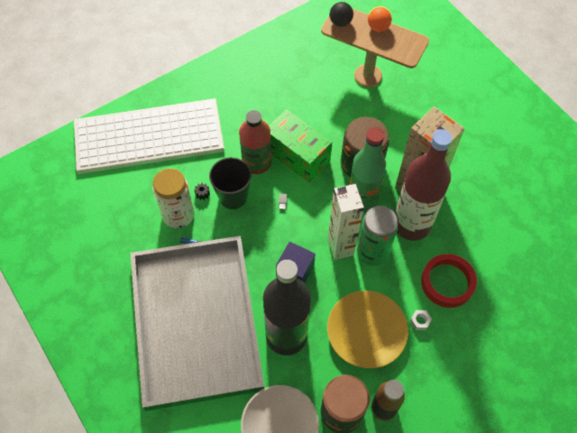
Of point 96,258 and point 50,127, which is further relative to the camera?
point 50,127

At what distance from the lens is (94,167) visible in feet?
4.68

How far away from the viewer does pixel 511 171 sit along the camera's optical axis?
4.735ft

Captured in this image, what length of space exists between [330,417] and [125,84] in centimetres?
183.3

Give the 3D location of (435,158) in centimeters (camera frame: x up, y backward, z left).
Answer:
(9.5, -115.1, -23.9)

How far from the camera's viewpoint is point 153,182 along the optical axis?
1.28m

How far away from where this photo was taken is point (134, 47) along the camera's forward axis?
2.71 meters

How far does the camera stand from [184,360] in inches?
49.44

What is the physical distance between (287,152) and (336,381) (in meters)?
0.48

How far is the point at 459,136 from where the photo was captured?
1.25m

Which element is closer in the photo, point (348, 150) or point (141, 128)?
point (348, 150)

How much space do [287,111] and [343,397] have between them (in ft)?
1.93

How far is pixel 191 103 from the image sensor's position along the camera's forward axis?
1503mm

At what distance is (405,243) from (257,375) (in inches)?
15.07

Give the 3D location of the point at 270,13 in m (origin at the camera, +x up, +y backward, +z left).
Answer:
(0.803, -2.792, 0.073)

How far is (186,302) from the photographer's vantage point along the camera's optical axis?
51.42 inches

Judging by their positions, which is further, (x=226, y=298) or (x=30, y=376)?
(x=30, y=376)
